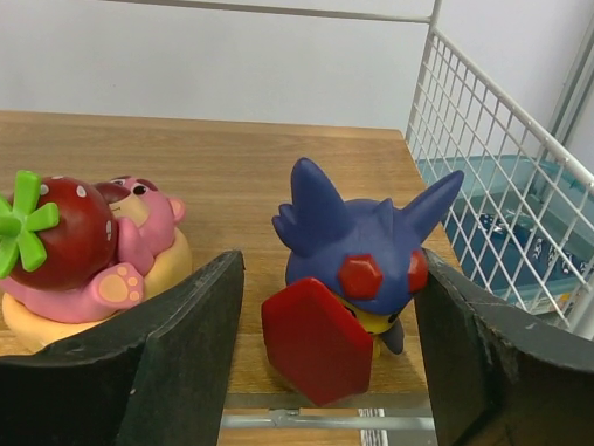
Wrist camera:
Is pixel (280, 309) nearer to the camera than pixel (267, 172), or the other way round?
pixel (280, 309)
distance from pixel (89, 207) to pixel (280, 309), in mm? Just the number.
58
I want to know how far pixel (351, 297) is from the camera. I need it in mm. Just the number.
108
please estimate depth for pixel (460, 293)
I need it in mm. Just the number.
102
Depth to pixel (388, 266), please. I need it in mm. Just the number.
108
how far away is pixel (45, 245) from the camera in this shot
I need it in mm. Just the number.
116
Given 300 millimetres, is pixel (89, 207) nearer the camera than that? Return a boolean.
true
